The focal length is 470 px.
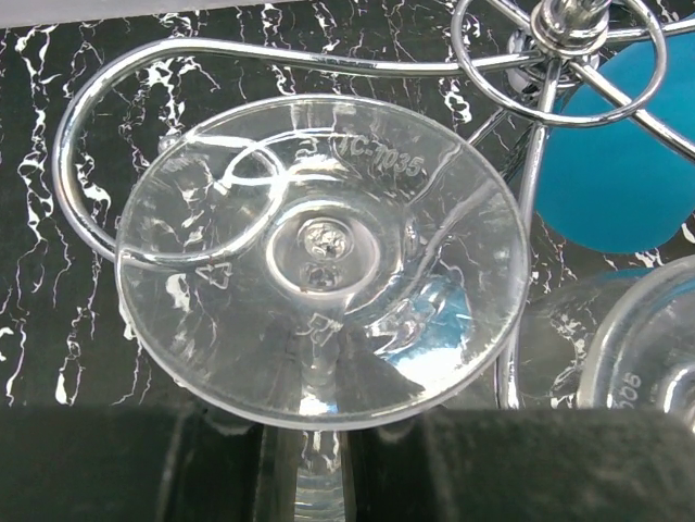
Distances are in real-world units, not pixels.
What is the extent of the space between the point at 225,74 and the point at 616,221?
42.3 centimetres

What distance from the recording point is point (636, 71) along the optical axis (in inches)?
7.98

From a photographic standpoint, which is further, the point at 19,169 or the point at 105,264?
the point at 19,169

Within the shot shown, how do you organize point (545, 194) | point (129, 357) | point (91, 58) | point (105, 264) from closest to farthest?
point (545, 194) → point (129, 357) → point (105, 264) → point (91, 58)

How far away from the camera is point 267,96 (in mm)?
503

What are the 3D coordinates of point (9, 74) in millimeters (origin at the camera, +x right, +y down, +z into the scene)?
(-370, -204, 493)

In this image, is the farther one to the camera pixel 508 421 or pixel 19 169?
pixel 19 169

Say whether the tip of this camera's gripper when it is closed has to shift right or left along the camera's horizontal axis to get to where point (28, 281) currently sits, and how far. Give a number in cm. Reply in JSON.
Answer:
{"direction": "left", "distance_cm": 28.2}

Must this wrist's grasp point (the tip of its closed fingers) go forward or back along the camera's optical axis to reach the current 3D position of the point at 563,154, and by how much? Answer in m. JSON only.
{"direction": "forward", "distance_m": 0.088}

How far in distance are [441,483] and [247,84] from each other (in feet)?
1.757

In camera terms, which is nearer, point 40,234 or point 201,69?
point 40,234

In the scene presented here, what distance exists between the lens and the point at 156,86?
1.642 feet

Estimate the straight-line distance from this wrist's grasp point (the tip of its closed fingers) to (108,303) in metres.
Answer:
0.334

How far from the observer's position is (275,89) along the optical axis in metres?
0.508

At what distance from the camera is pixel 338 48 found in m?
0.538

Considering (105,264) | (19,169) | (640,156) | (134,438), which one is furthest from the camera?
(19,169)

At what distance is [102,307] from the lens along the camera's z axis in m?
0.409

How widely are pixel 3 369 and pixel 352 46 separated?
47.8 centimetres

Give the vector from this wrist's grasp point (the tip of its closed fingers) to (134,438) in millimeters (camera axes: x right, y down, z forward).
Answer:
(-5, -7, -118)

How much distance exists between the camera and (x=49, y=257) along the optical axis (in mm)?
422

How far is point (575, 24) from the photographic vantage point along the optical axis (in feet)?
0.387

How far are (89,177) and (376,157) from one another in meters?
0.454

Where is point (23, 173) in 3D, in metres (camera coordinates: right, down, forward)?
(-0.324, -0.087, 0.451)

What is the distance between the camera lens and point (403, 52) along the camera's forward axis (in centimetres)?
54.1

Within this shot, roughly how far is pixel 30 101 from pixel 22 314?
237 mm

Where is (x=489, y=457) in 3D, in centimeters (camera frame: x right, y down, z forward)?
(0.9, 1.3, 3.2)

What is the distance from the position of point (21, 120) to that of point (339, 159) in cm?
52.9
